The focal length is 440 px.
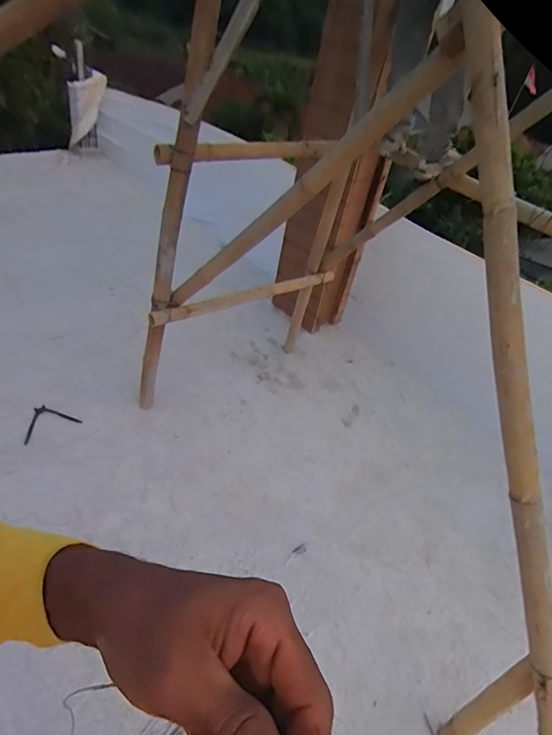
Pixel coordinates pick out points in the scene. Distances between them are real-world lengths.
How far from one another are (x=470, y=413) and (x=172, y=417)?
1448 mm

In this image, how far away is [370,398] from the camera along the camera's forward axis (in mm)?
2328

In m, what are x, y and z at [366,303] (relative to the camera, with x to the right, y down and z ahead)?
(0.540, -0.383, 2.632)

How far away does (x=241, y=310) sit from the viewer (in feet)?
8.32

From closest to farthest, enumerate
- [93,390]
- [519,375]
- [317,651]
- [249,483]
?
[519,375], [317,651], [249,483], [93,390]

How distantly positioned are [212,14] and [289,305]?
5.036 feet

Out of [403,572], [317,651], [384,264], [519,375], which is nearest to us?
[519,375]

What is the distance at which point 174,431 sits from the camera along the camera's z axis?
1999 mm

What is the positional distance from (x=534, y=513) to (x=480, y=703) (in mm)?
649

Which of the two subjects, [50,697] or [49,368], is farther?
[49,368]

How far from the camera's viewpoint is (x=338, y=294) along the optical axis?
100.24 inches

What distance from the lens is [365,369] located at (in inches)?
98.29

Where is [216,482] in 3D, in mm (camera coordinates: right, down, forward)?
(-249, 483, 1861)

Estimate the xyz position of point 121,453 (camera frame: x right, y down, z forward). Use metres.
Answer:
(-0.652, 0.362, 1.869)

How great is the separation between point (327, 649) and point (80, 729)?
0.72 m

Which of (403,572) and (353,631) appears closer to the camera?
(353,631)

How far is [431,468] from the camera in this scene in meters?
1.98

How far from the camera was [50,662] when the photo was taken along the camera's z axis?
123.2cm

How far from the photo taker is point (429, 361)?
251.9 centimetres

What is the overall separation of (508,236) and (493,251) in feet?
0.11

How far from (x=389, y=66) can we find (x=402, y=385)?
4.779ft

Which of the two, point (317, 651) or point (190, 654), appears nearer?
point (190, 654)

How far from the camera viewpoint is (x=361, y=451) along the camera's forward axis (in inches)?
80.14
